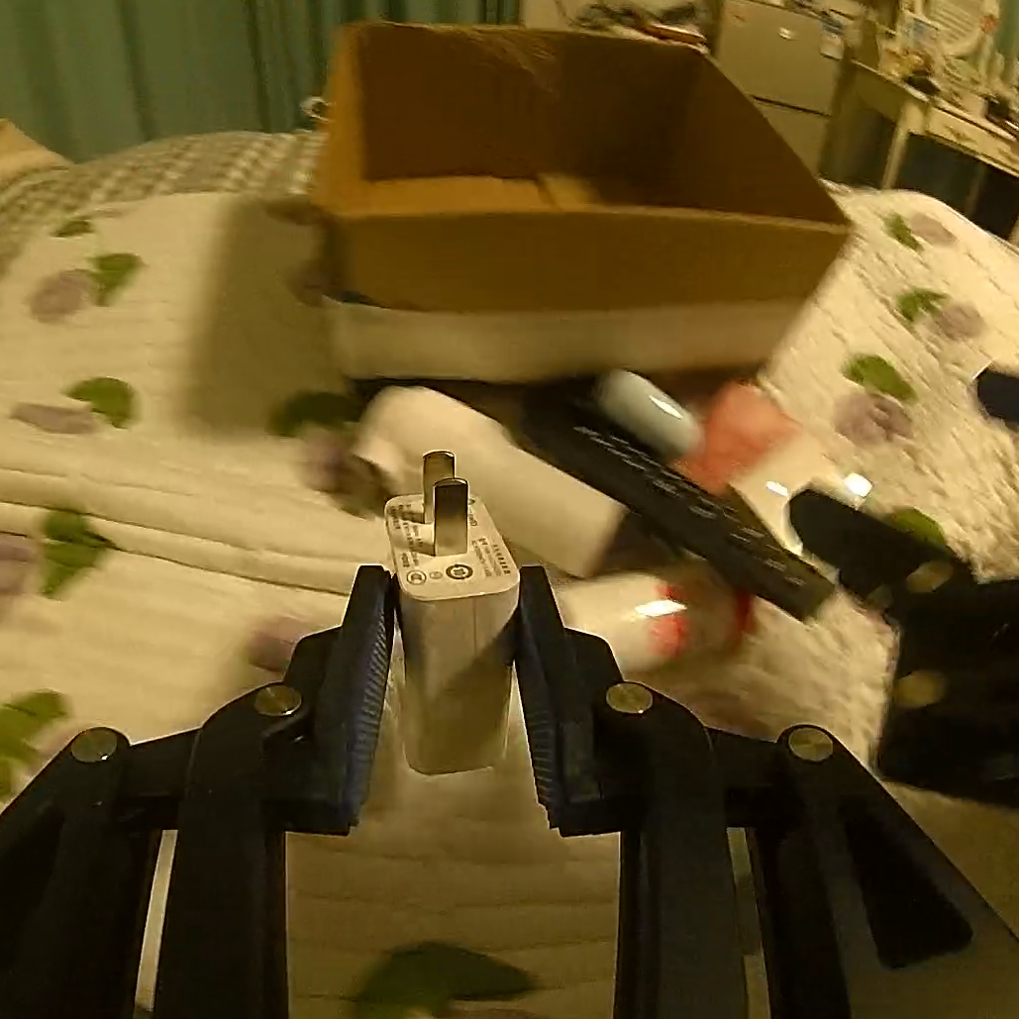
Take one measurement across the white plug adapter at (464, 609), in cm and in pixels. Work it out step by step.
Physical size ~ 2.0 cm
Edges: (401, 615), (517, 605)
Size in the image = sqrt((517 - 401)**2 + (615 - 605)**2) = 116 px
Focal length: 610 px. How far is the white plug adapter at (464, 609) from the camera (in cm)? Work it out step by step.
Depth = focal length * physical size / size in the image = 610 * 2.0 / 116 = 10.5 cm
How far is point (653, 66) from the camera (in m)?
0.317
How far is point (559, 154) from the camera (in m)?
0.372
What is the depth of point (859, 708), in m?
0.177
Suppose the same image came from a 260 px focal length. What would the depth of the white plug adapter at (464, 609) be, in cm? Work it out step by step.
Depth = focal length * physical size / size in the image = 260 * 2.0 / 116 = 4.5 cm
